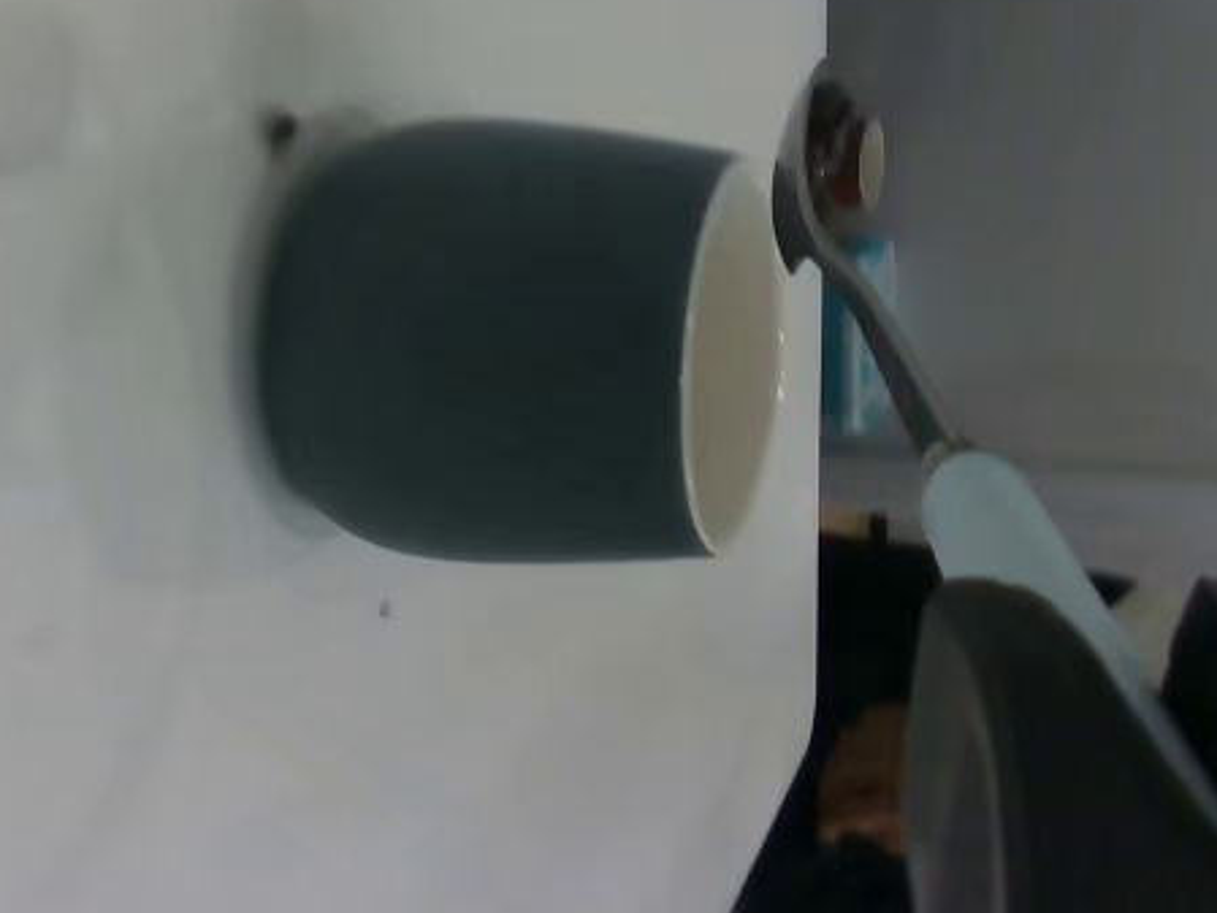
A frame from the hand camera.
The span of the grey cup at (486, 334) from edge to edge is 118 millimetres.
